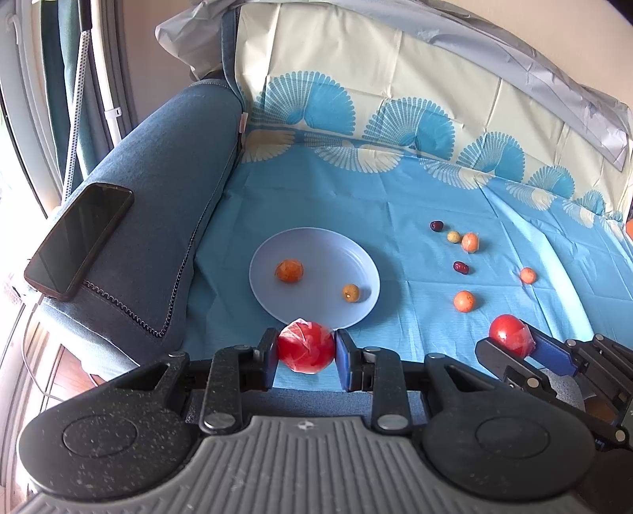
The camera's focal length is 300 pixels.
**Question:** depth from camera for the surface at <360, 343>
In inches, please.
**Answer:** 15.7 inches.

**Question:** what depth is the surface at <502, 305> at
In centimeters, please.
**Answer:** 46.5 centimeters.

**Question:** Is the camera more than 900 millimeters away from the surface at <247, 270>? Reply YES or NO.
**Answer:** NO.

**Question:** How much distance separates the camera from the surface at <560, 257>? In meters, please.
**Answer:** 0.581 meters.

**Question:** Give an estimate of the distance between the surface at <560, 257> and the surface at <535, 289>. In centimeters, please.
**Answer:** 21.8 centimeters.

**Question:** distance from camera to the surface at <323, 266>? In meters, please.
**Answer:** 0.473 meters.

